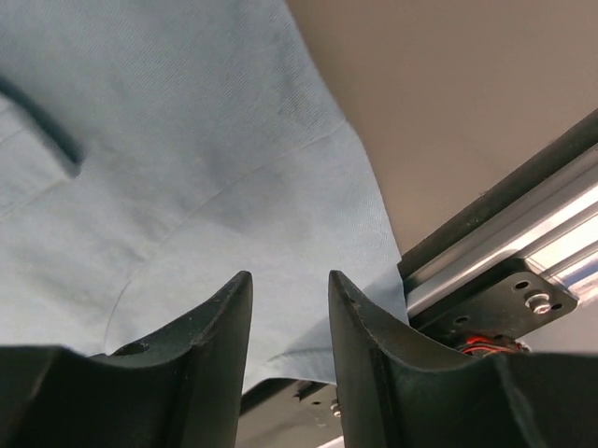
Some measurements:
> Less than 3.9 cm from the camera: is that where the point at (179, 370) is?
nope
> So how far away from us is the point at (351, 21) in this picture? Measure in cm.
~11.2 cm
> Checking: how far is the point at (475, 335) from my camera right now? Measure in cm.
~24.0 cm
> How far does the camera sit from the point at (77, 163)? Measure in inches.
~5.4 in
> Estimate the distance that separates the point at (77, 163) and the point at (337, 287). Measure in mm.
~108 mm
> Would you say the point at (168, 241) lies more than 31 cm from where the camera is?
nope
